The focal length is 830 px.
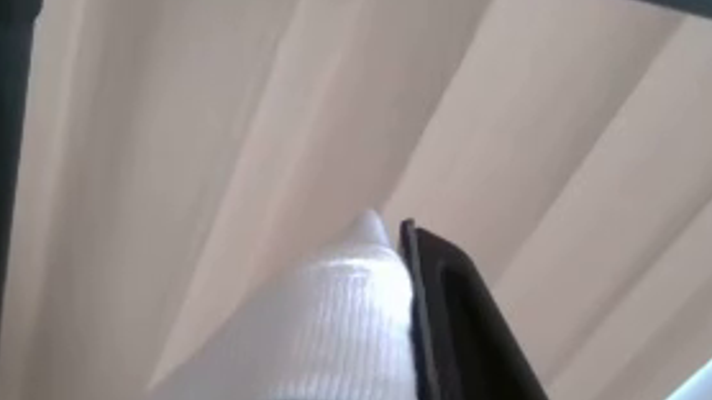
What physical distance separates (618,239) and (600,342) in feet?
0.599

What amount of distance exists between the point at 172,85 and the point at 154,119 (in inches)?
1.27

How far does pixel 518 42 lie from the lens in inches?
25.41

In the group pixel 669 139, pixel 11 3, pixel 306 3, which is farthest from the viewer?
pixel 669 139

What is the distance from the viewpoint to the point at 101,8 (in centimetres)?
55.2

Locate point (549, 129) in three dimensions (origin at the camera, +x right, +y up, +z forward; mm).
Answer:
(162, 58, 719)

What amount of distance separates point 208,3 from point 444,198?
0.285 m

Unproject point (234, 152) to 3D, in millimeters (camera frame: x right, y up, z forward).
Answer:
(-95, 36, 653)

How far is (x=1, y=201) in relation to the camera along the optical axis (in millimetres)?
294

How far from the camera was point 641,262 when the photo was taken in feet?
2.906

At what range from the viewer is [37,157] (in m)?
0.635

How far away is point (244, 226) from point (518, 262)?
290 mm

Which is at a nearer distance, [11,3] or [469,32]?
[11,3]

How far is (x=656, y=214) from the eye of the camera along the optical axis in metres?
0.834

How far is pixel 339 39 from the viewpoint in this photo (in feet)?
1.985

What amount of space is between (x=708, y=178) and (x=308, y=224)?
38.7cm

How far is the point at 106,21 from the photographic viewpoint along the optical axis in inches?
22.00

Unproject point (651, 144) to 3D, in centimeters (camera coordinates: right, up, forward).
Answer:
(26.3, 4.8, 76.3)

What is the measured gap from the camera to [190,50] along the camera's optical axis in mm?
584

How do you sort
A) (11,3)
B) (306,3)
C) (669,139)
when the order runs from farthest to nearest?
1. (669,139)
2. (306,3)
3. (11,3)

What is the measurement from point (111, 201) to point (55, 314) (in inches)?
6.14

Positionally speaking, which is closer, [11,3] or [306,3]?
[11,3]
